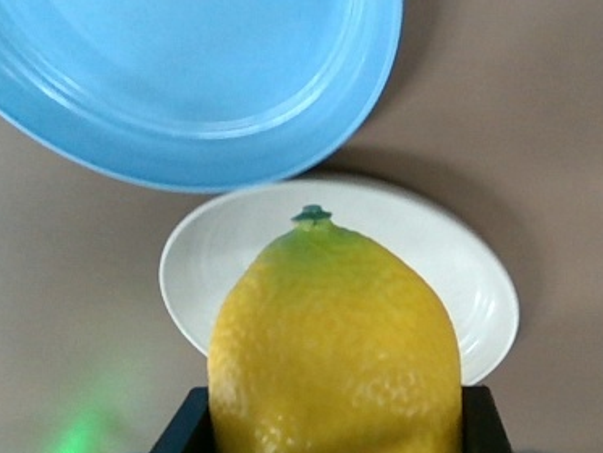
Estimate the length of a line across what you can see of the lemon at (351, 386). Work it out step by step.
True span ≈ 5.7 cm
Endpoints: (211, 389), (460, 384)
Span in the image = √((460 - 211)² + (389 - 384)²) = 249 px
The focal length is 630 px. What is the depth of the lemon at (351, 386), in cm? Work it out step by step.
Distance = focal length × true span / span in the image = 630 × 5.7 / 249 = 14.4 cm
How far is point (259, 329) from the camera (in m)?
0.138
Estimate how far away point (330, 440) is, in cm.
12.9
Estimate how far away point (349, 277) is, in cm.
14.5
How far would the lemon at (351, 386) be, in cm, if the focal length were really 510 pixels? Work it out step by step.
Distance = focal length × true span / span in the image = 510 × 5.7 / 249 = 11.7 cm
